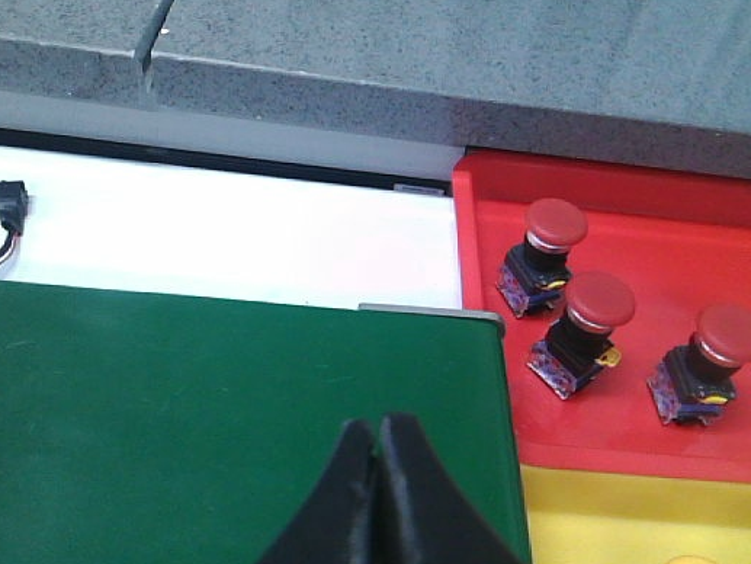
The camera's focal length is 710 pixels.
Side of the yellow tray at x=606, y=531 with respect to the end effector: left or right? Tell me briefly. right
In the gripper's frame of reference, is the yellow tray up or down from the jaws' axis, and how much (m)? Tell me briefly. Roughly 0.186 m down.
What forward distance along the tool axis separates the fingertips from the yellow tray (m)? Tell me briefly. Estimated 0.211 m.
